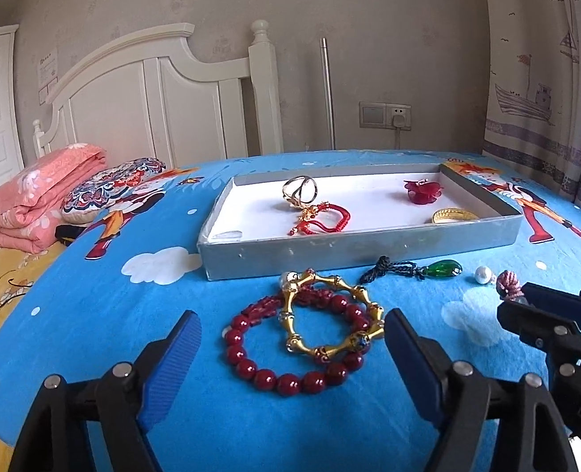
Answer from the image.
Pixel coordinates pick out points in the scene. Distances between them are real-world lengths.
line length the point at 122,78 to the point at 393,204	1.142 m
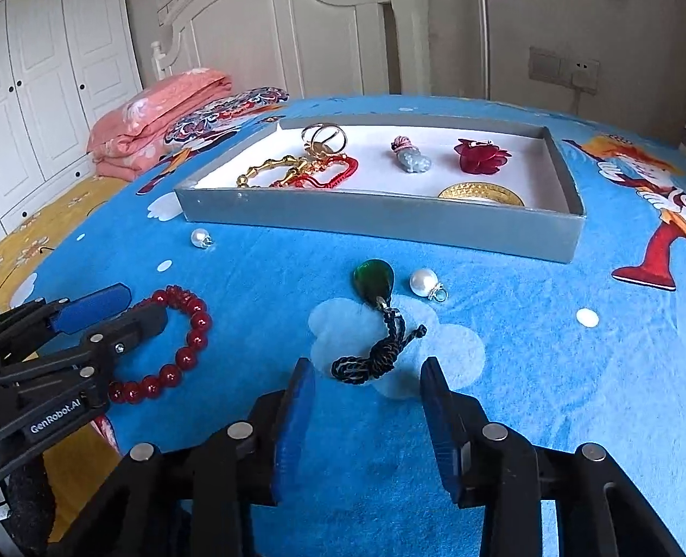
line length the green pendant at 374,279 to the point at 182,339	0.107 m
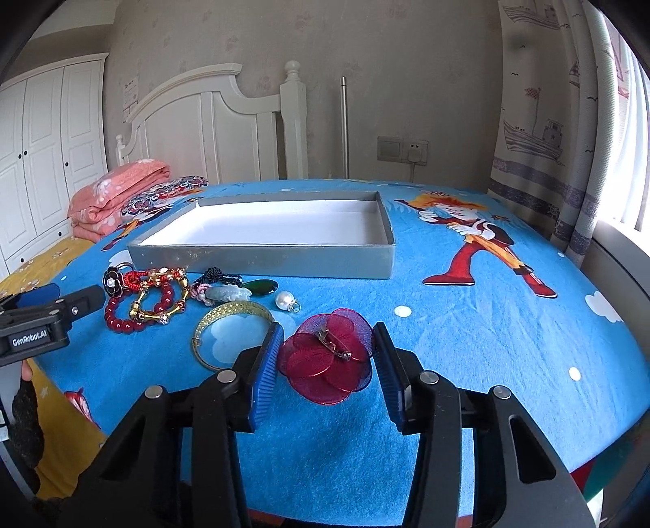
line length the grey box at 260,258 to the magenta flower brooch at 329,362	0.134 m
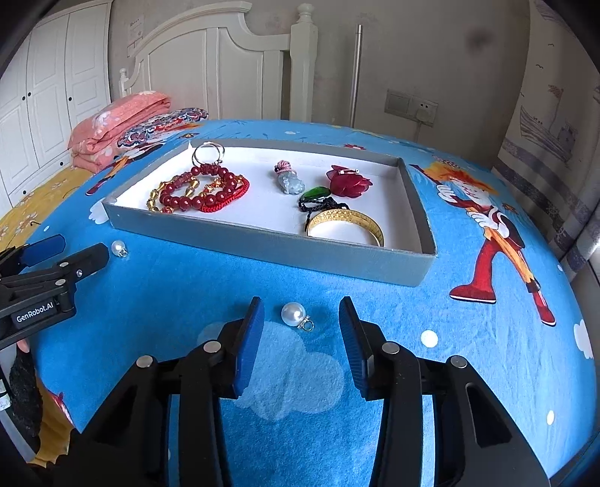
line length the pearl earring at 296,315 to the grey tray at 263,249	0.052 m
